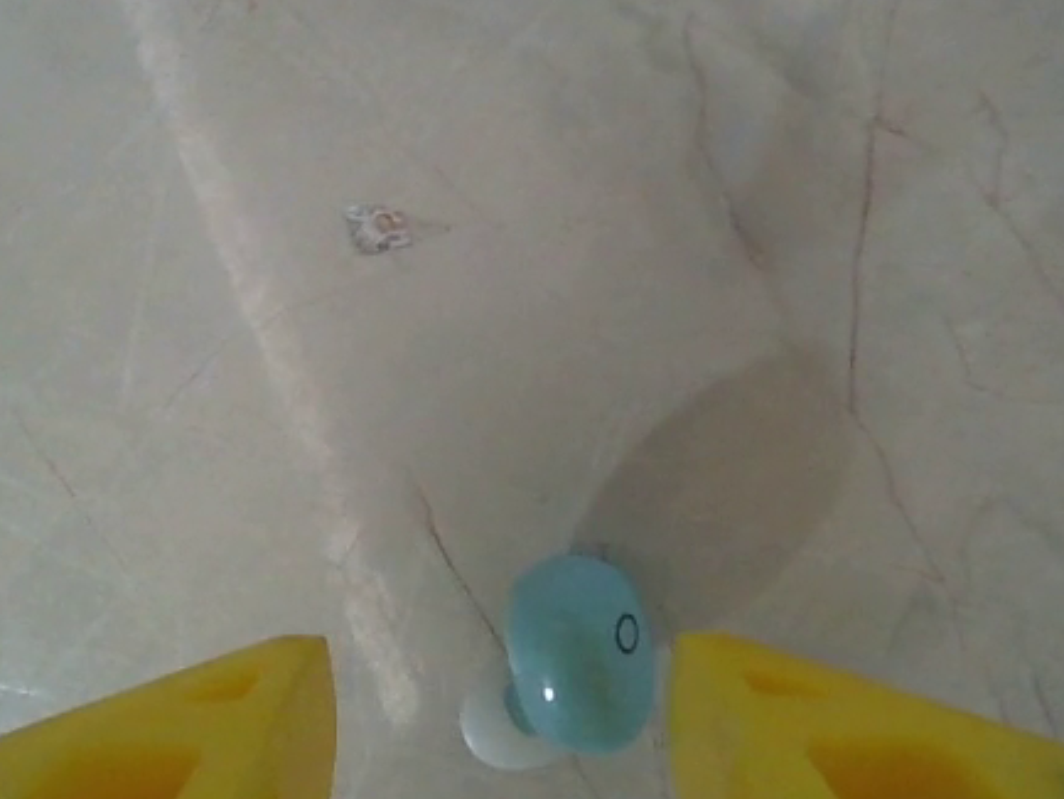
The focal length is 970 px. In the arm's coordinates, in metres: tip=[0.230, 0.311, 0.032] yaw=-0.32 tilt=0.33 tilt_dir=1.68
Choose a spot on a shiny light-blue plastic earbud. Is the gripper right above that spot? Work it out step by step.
Shiny light-blue plastic earbud: pixel (581, 652)
Going straight down, the gripper lands at: (513, 625)
Gap right in the picture ≈ 0.008 m
Gap up in the picture ≈ -0.001 m
Picture right, in the arm's axes = (cos(yaw), sin(yaw)) = (cos(-0.32), sin(-0.32)) = (0.949, -0.315)
Picture up, in the arm's axes = (-sin(yaw), cos(yaw)) = (0.315, 0.949)
Move = gap right * picture right + gap up * picture up = 0.008 * (0.949, -0.315) + (-0.001) * (0.315, 0.949) = (0.007, -0.003) m
Goal = tip + move = (0.230, 0.311) + (0.007, -0.003) = (0.237, 0.308) m
Distance to move = sqrt(0.007^2 + (-0.003)^2) = 0.008 m
Lined up (within 0.02 m)? 0.008 < 0.02, so yes
